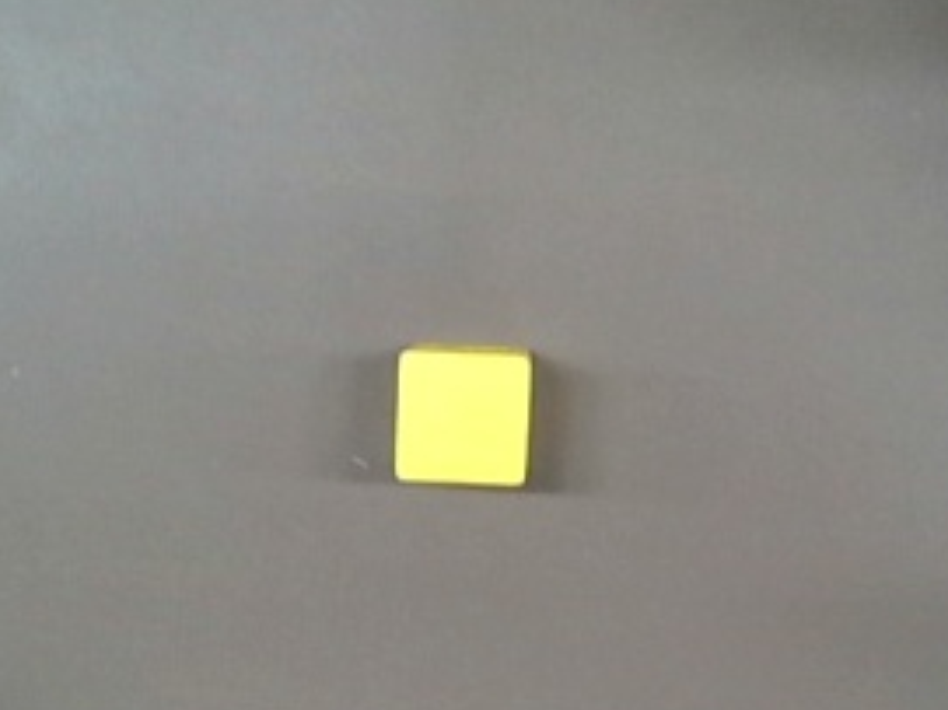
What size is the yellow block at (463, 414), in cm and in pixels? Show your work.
Real span: about 5.1 cm
Endpoints: (463, 348), (463, 484)
Span in the image = 484 - 348 = 136 px
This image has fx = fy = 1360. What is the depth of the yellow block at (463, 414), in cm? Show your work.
Distance from the camera = focal length * real span / span in the image = 1360 * 5.1 / 136 = 51.0 cm
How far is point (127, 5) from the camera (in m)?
0.546
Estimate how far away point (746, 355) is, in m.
0.556
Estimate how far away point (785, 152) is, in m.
0.543
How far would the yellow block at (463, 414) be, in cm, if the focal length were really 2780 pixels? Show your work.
Distance from the camera = focal length * real span / span in the image = 2780 * 5.1 / 136 = 104.2 cm
